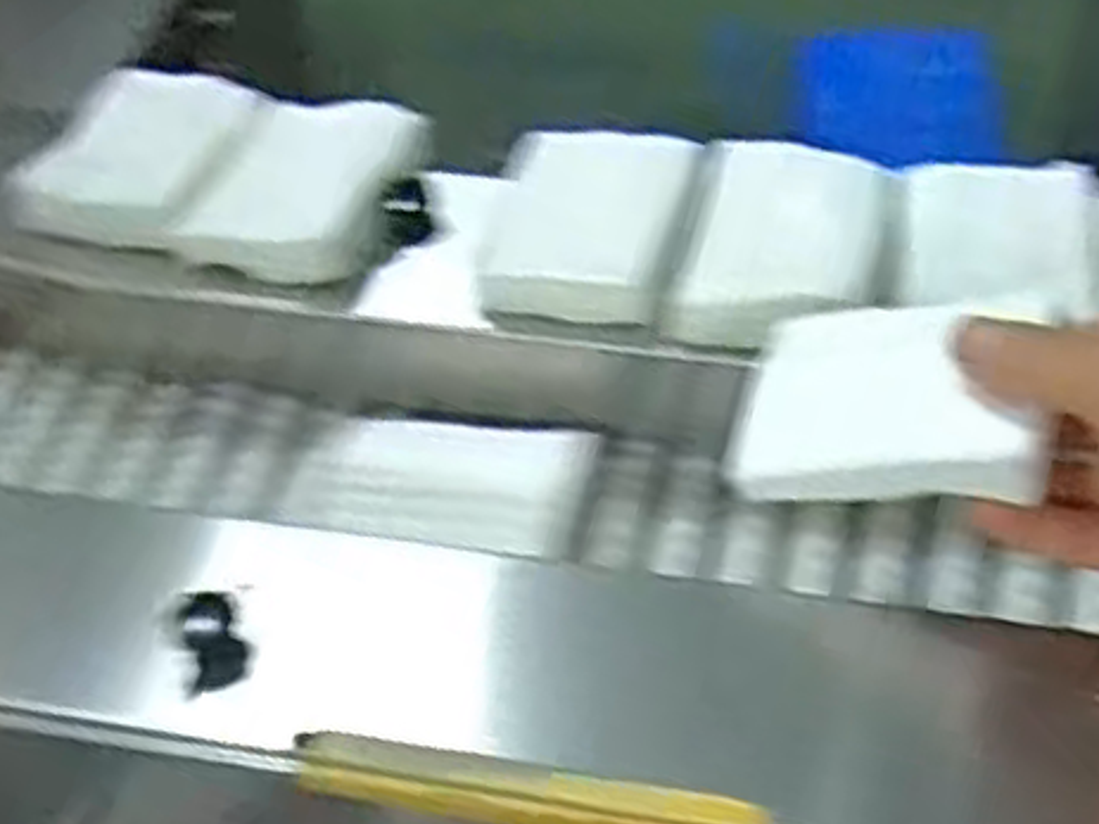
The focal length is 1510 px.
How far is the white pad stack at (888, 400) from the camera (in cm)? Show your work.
Opposite edges: (734, 421), (1050, 425)
Actual size ~ 10.1 cm
Apparent size = sqrt((1050 - 734)**2 + (425 - 421)**2) = 316 px
Depth = focal length * actual size / apparent size = 1510 * 10.1 / 316 = 48.3 cm
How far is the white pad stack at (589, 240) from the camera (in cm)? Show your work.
Opposite edges: (481, 308), (702, 146)
Actual size ~ 11.2 cm
Apparent size = sqrt((702 - 481)**2 + (308 - 146)**2) = 274 px
Depth = focal length * actual size / apparent size = 1510 * 11.2 / 274 = 61.7 cm
